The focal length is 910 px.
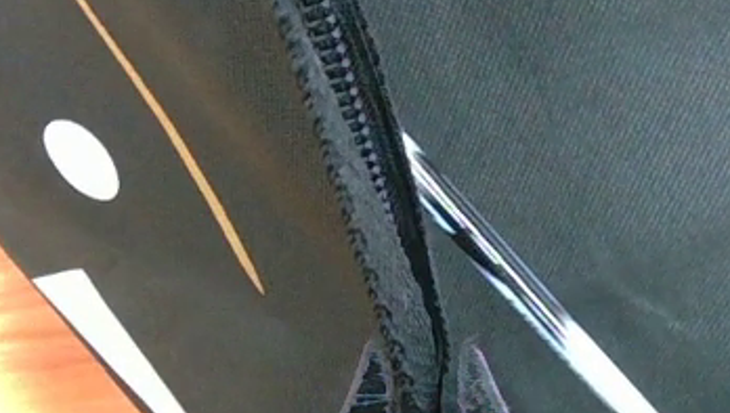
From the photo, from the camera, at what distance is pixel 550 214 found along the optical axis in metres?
0.29

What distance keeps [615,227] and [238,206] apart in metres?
0.13

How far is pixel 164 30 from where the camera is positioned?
22.7cm

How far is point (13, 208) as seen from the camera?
0.756ft

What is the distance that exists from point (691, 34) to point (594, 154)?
0.181 ft

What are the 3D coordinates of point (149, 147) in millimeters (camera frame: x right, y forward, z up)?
(-52, 230, 14)

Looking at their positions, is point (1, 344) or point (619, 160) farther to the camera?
point (619, 160)

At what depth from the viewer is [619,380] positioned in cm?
29.7

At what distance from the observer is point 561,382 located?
28.9 cm

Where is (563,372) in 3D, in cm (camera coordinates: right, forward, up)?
(6.5, 28.9, -5.4)

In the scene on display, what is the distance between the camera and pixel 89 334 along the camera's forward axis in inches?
9.19

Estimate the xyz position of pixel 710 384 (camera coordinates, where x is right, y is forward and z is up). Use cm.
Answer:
(12.3, 30.9, -6.3)

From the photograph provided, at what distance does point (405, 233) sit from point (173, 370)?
135 mm

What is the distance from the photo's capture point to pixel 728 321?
0.31 meters

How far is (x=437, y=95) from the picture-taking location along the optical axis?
0.27 meters

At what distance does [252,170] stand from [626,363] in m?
0.15

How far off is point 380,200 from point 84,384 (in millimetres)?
156

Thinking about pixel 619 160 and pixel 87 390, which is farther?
pixel 619 160

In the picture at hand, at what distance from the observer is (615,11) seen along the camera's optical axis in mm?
292

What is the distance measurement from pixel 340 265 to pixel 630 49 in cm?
13.2
